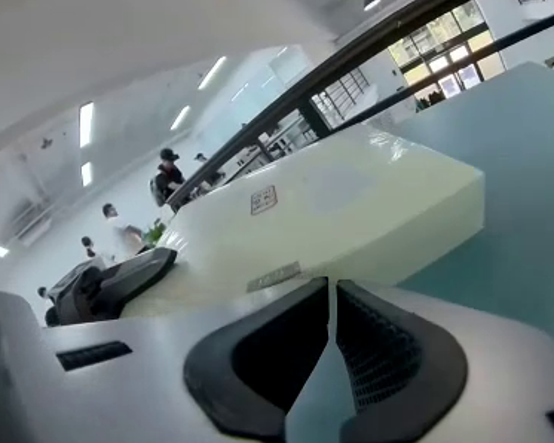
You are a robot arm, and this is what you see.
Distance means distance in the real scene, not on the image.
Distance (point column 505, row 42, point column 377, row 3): 6.0 m
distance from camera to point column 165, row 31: 1.9 m
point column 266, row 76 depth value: 4.9 m
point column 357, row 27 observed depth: 4.3 m
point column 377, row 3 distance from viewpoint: 3.5 m
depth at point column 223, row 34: 2.5 m
